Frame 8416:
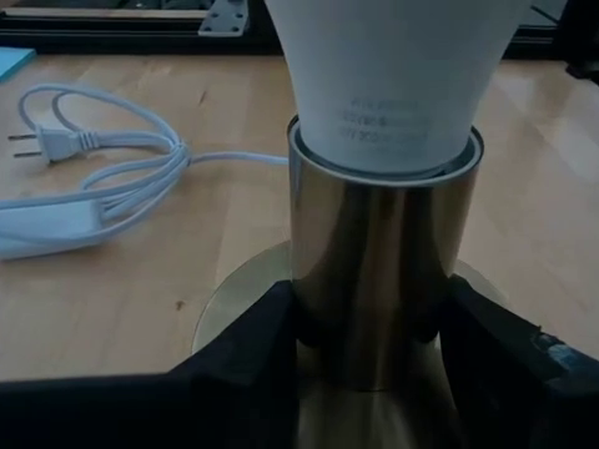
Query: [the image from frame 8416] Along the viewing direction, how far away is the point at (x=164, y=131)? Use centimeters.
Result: 31
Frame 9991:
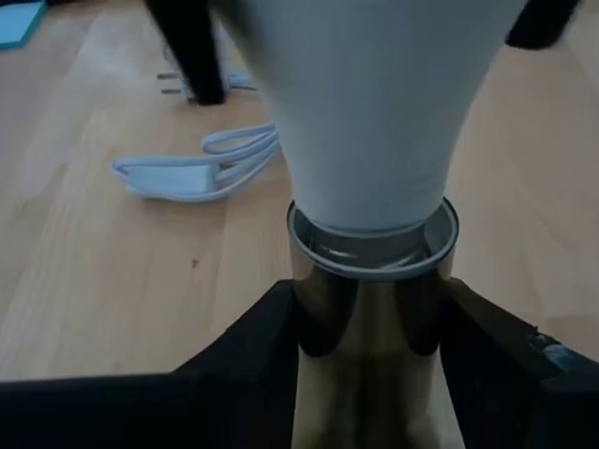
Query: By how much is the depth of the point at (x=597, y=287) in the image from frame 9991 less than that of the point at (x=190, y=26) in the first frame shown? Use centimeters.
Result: 29
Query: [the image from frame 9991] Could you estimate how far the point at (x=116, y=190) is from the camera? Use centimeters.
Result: 29
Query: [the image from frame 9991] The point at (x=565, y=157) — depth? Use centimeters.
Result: 24
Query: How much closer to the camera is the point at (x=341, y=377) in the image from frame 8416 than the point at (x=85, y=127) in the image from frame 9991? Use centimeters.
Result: 24
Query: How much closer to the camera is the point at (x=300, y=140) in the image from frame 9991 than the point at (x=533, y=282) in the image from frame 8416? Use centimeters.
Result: 15
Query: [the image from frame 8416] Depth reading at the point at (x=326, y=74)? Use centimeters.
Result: 6
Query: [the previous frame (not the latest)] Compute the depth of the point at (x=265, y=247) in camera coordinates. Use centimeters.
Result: 24
